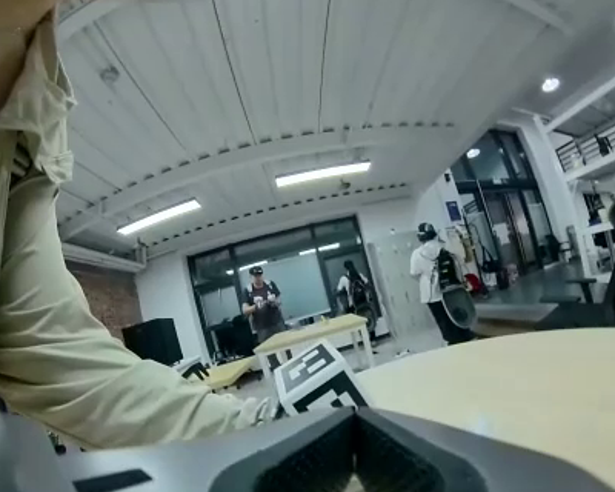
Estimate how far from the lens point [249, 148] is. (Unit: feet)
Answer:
Depth: 8.8 feet.
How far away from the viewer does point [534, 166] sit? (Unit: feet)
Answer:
It's about 14.9 feet away.
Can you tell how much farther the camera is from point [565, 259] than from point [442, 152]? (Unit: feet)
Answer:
That's about 2.6 feet.
